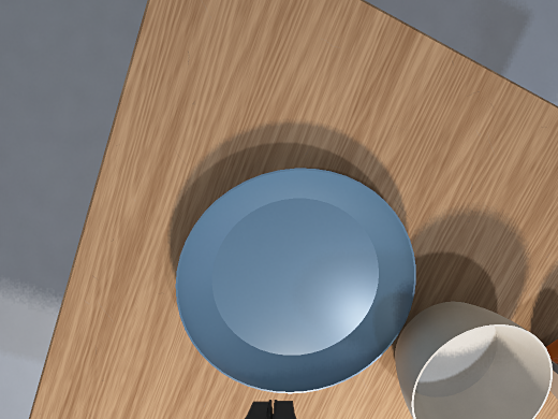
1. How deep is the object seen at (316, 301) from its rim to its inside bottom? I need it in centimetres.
1.8
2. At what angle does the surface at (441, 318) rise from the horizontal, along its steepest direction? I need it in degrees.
81
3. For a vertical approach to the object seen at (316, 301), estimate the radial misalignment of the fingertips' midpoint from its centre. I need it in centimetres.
3.8
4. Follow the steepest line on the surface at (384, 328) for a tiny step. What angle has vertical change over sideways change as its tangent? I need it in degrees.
40
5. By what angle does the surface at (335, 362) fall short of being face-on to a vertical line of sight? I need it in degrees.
37
